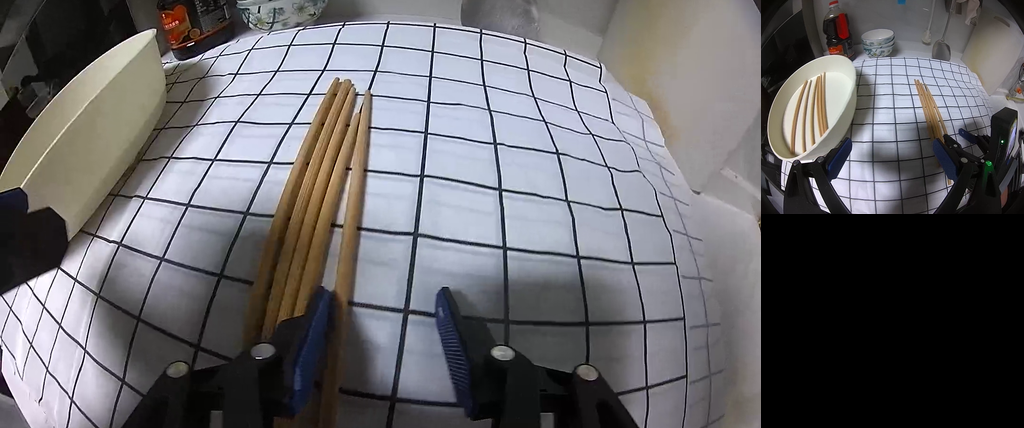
distance from the brush at column 928, row 35 to the soy sauce bottle at column 839, row 33 (mm): 351
real distance the spot at column 856, row 138 to the cream bowl at column 853, row 92 (mm): 92
estimated depth of the cream bowl at column 853, row 92 (mm): 157
the brush at column 928, row 35 z-depth (mm): 329
